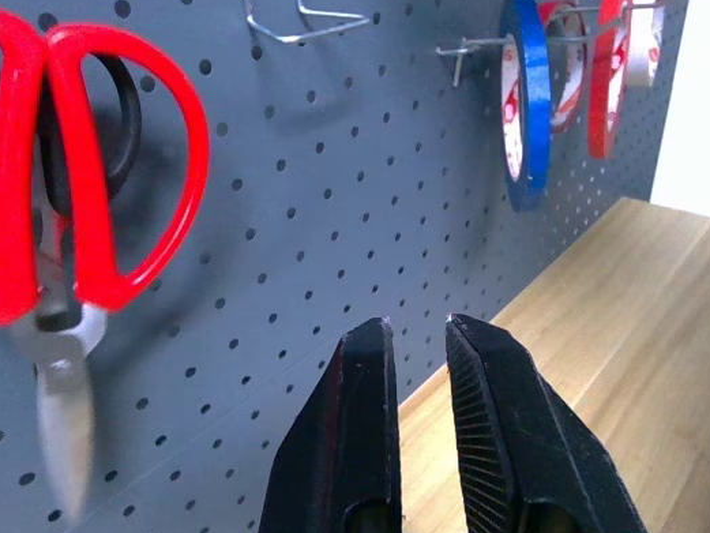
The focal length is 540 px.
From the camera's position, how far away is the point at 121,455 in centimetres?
23.3

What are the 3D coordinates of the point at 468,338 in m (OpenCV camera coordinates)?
(0.019, 0.012, 0.088)

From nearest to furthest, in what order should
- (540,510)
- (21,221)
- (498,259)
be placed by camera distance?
(540,510)
(21,221)
(498,259)

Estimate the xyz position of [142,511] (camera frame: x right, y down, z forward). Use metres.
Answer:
(-0.102, 0.117, 0.252)

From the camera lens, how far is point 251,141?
23.0cm

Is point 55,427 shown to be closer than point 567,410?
No

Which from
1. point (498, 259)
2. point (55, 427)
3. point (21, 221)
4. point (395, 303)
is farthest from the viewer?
point (498, 259)

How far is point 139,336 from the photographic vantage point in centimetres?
21.9

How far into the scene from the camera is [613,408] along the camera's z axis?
361mm

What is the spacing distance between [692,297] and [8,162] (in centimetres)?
49.4

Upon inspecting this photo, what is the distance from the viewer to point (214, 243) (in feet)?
0.762

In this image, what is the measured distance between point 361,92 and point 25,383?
0.629 ft

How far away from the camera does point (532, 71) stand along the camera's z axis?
25.6 centimetres

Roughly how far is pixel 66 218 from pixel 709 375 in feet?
1.361

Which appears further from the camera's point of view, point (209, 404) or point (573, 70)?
point (573, 70)

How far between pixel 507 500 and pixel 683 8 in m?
0.706

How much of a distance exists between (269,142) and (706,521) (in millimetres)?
312

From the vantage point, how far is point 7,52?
5.07 inches

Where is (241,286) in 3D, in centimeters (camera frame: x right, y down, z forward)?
(-5.3, 1.0, 25.0)

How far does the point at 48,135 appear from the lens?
0.458 ft

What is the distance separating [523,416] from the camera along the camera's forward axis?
0.225ft

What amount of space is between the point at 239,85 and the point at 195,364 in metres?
0.124

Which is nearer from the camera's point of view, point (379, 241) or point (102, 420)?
point (102, 420)
